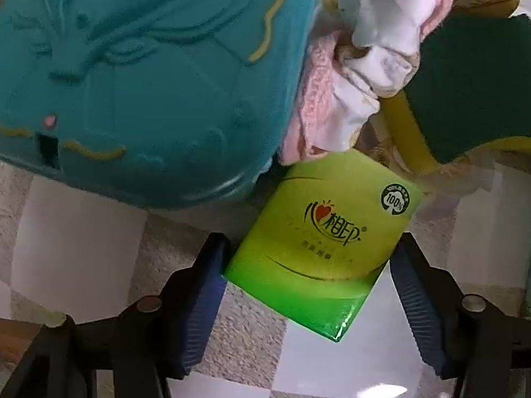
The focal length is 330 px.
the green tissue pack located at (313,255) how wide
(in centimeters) 4.6 centimeters
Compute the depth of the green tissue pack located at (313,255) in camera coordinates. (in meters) 0.107 meters
